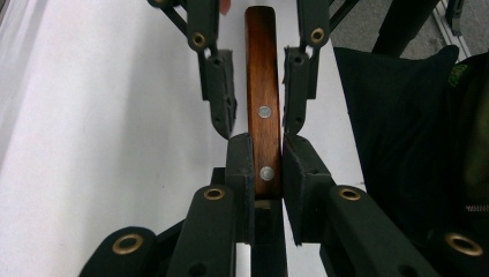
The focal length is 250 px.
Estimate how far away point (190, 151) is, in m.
0.168
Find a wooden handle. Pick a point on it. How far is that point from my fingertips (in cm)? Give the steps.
Where the fingertips would meet: pixel (265, 155), depth ≈ 11.4 cm
Wooden handle: pixel (263, 112), depth ≈ 9.8 cm
Ahead = object depth - fingertip depth = 9.8 - 11.4 = -1.6 cm
Right of the fingertips ≈ -0.2 cm
Down from the fingertips ≈ -1.8 cm
Total distance = √(ahead² + right² + down²) = √((-1.6)² + (-0.2)² + (-1.8)²) = 2.4 cm
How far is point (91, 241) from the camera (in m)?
0.148
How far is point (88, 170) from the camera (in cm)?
16.2
